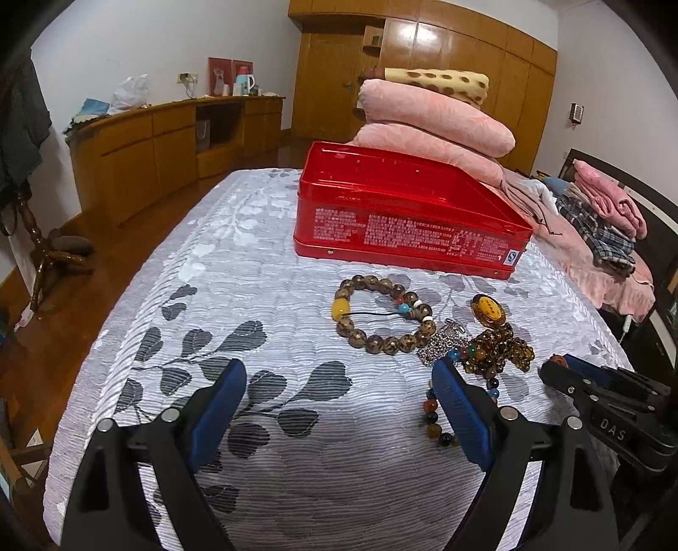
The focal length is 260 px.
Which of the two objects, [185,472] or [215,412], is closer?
[185,472]

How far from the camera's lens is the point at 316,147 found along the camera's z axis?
0.347 meters

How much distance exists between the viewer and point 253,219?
10.70 inches

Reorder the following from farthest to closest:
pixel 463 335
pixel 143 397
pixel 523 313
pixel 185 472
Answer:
pixel 523 313, pixel 463 335, pixel 143 397, pixel 185 472

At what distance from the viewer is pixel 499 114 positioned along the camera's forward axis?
225.0cm

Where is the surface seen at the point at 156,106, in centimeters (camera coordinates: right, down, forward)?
(-103.5, -103.2, 92.0)

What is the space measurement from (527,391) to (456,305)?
0.096m

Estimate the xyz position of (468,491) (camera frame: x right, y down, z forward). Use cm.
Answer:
(6.8, 10.6, 9.3)

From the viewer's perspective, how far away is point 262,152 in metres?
2.297

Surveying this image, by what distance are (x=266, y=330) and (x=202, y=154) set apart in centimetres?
189.0

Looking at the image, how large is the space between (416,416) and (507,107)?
371.3cm

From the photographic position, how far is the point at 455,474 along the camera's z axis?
0.101 metres

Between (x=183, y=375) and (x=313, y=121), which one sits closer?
(x=183, y=375)

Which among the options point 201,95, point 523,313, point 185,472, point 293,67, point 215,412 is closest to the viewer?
point 185,472

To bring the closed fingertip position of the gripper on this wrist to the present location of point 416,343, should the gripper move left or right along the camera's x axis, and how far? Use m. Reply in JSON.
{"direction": "right", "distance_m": 0.052}

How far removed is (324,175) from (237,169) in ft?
5.892

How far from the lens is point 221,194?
32.2 cm

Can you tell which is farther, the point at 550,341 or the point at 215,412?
the point at 550,341

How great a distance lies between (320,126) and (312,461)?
408.8 cm

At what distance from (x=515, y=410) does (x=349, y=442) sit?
81 mm

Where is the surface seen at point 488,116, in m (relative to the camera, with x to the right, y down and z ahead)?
(0.610, -0.704, 0.759)

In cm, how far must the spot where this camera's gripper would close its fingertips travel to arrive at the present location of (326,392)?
2.4

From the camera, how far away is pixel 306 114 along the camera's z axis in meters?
3.266

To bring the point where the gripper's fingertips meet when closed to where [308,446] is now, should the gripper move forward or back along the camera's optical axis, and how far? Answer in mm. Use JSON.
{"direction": "back", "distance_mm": 21}

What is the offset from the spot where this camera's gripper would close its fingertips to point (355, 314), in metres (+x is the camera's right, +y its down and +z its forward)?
(0.012, -0.017, 0.054)

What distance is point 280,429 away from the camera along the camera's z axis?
4.50 inches

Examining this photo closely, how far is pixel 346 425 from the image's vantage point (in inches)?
4.78
